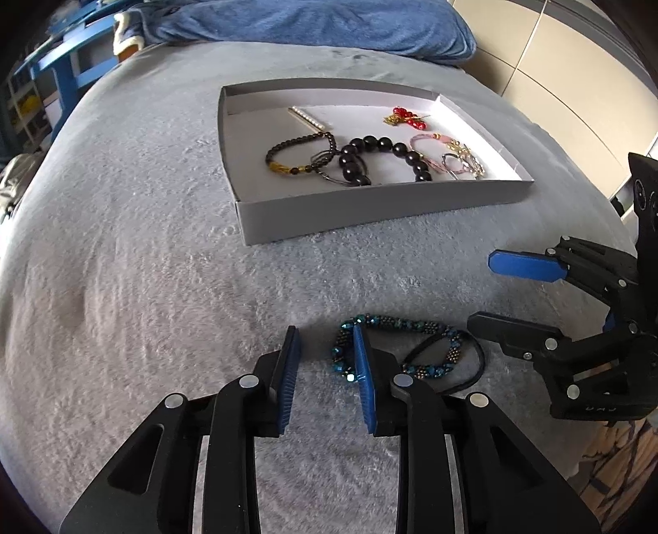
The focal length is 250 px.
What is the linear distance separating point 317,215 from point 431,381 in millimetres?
108

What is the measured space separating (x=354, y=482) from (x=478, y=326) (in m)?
0.100

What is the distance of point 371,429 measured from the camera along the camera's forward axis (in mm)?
66

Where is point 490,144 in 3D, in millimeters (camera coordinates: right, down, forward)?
(196, -156, 235)

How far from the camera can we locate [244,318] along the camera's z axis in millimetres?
120

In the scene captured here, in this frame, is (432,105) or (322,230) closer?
(322,230)

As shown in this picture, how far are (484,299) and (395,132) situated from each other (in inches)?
7.64

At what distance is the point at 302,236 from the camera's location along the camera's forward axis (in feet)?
0.492

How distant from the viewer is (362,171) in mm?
189

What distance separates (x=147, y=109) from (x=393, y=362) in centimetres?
38.5

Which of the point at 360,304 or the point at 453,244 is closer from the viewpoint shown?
the point at 360,304

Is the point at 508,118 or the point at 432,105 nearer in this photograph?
the point at 432,105

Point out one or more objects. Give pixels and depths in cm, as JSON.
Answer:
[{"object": "grey fleece bedspread", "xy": [124, 288], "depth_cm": 11.3}]

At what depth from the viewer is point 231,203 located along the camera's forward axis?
6.14 inches

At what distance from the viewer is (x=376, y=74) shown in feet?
1.253

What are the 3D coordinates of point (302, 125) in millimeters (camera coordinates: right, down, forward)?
(-27, -142, 216)

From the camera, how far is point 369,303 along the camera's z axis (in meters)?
0.135

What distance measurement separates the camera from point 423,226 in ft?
0.562
